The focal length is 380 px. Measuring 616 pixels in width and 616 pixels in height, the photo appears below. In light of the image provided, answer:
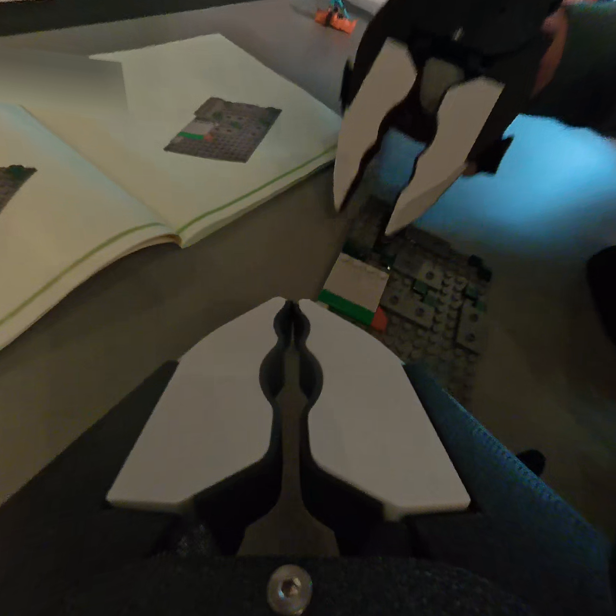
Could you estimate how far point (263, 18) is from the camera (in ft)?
1.346

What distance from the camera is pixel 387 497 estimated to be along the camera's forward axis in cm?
6.3

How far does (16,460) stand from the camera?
0.133 meters

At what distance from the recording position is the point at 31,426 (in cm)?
14.0

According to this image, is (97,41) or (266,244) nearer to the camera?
(266,244)

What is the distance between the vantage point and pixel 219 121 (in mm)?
283

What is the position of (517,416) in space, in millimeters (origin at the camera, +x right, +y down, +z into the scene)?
(112, 61, 205)

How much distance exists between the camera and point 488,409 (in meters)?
0.203

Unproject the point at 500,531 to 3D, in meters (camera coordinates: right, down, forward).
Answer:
(0.030, 0.036, 0.059)

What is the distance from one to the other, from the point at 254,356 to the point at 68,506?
50 mm

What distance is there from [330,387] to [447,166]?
0.179 meters

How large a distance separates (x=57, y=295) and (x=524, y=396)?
242 mm

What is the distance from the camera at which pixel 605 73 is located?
0.886ft

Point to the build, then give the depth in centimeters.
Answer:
(426, 303), 22.8 centimeters

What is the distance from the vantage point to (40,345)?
0.159m

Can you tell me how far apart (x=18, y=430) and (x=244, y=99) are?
0.276 meters
